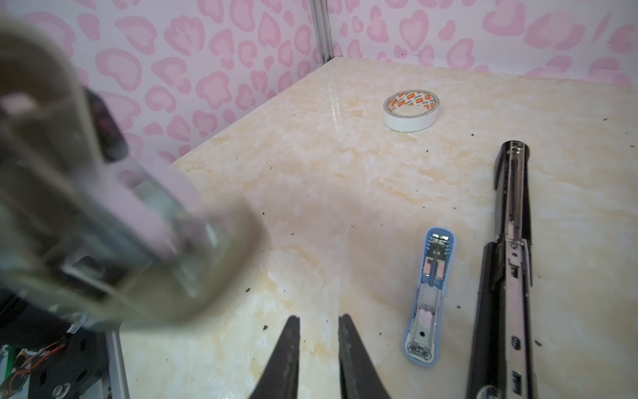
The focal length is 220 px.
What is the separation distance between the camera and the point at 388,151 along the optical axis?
35.8 centimetres

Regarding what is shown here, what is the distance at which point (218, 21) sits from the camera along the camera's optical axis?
0.525 metres

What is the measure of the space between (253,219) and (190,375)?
17.7 cm

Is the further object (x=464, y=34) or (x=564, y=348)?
(x=464, y=34)

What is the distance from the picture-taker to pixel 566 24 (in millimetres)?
360

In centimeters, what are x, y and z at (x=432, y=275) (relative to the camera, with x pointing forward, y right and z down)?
(21.0, 10.9, 6.7)

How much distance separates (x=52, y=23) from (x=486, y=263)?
0.715m

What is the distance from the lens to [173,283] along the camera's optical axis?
0.061m

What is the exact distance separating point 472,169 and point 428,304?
194 mm

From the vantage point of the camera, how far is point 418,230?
0.857 ft

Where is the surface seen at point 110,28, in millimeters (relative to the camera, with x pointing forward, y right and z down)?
(420, -389, -303)

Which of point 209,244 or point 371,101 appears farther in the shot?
point 371,101

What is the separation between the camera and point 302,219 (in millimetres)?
310

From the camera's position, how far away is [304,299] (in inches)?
9.44

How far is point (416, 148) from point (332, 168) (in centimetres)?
13.5

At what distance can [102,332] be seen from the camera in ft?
0.868

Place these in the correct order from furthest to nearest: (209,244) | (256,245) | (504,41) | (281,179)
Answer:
(504,41) → (281,179) → (256,245) → (209,244)
